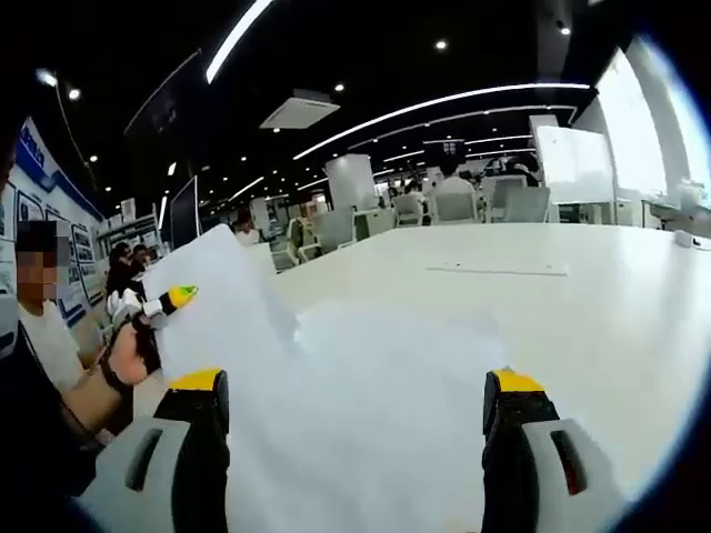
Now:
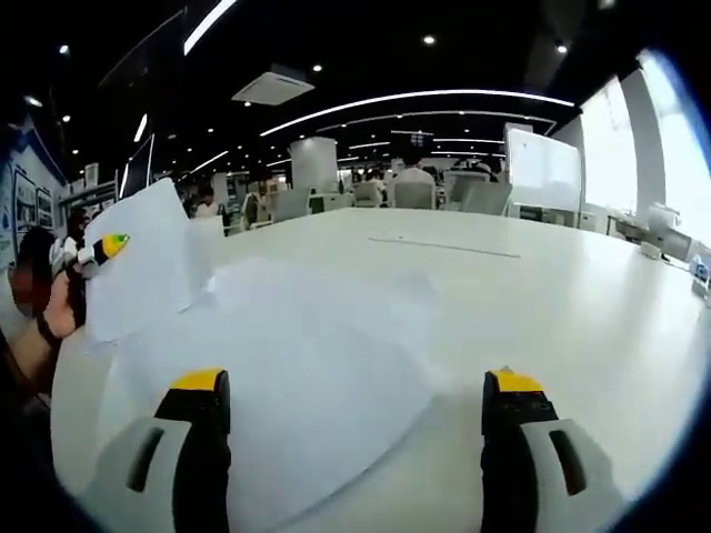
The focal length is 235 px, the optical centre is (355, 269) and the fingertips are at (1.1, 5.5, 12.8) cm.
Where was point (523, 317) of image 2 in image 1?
[570, 335]
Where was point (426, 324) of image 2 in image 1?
[492, 354]
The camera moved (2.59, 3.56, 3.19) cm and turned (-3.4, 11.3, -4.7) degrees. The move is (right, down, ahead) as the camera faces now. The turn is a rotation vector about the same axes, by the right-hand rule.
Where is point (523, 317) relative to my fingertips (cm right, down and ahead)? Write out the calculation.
In image 1: (570, 335)
Lens distortion: too large to triangulate
Estimated depth ≈ 17.6 cm
Right of the camera ≈ 15.8 cm
Down from the camera ≈ 4.5 cm
From the fingertips = (right, down, depth) - fingertips = (15.8, 4.5, 17.6) - (1.1, 5.5, 12.8) = (14.7, -1.0, 4.8) cm
Between the fingers? no
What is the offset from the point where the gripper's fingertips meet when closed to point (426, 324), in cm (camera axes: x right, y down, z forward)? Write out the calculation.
In image 1: (492, 354)
Lens distortion: too large to triangulate
Estimated depth ≈ 18.7 cm
Right of the camera ≈ 5.9 cm
Down from the camera ≈ 4.7 cm
From the fingertips = (right, down, depth) - fingertips = (5.9, 4.7, 18.7) - (1.1, 5.5, 12.8) = (4.8, -0.8, 5.9) cm
Between the fingers? no
